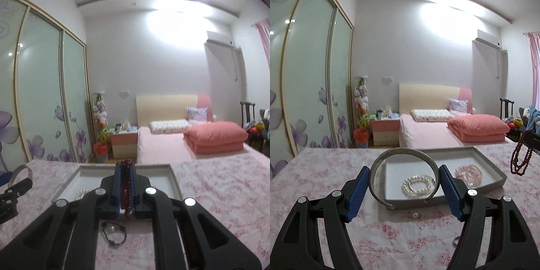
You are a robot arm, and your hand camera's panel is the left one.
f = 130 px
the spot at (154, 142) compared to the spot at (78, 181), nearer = the spot at (78, 181)
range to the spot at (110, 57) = 2.08 m
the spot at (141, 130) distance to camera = 2.10 m
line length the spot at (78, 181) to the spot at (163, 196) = 0.40 m
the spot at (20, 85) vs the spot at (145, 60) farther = the spot at (145, 60)
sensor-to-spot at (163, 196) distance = 0.07 m
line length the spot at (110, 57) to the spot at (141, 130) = 1.50 m
